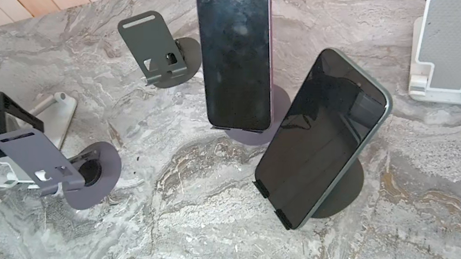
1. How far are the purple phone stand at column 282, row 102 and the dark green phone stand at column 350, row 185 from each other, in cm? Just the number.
12.4
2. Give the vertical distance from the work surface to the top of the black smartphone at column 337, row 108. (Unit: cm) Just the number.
12.1
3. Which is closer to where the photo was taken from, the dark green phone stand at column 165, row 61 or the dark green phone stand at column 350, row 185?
dark green phone stand at column 350, row 185
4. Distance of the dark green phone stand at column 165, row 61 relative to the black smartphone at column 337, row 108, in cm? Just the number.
25.4
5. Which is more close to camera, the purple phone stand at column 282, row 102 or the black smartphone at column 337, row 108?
black smartphone
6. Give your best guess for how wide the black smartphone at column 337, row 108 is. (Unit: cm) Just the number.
7.2
